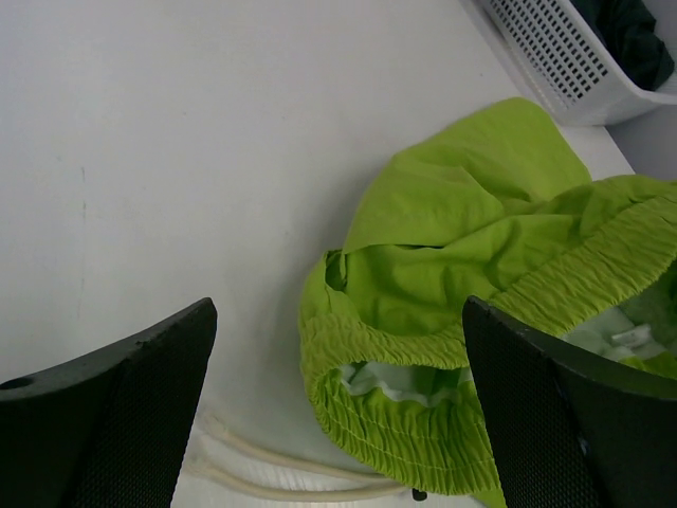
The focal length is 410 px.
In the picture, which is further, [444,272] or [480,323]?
[444,272]

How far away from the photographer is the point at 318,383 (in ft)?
0.665

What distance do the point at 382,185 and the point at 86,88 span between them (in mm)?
207

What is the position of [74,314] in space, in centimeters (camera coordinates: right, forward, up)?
(-13.7, 20.9, -2.9)

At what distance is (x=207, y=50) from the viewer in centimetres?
34.1

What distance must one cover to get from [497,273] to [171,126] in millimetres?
240

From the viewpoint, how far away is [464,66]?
557mm

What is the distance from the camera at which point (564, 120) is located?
2.039 feet

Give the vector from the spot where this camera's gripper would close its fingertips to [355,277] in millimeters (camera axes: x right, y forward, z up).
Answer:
(11, 111, 5)

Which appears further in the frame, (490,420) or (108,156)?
(108,156)

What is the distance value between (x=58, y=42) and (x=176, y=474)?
0.299 metres

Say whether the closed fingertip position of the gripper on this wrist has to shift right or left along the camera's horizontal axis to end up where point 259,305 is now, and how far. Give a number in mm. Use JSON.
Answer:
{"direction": "left", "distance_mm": 50}

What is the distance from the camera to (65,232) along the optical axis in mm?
225

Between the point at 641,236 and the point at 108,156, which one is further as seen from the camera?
the point at 108,156

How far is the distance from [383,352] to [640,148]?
2.530ft

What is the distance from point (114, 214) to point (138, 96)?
0.322ft

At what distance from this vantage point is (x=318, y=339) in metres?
0.199

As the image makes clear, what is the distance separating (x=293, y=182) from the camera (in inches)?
12.55

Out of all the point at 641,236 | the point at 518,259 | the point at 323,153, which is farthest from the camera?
the point at 323,153

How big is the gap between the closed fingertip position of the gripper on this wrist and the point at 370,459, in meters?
0.109

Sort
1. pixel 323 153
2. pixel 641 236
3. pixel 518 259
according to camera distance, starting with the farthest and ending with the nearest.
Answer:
pixel 323 153, pixel 518 259, pixel 641 236

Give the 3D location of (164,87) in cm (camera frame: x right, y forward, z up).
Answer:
(-13.1, 30.2, 12.5)

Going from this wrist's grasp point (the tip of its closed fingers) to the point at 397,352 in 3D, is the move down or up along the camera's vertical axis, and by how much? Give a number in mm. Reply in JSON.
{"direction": "down", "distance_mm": 28}

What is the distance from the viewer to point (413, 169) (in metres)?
0.288

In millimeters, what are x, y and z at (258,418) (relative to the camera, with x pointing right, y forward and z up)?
(-47, 230, -90)

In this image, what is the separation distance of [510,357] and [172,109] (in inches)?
11.18

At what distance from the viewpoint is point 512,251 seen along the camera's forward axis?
0.249m
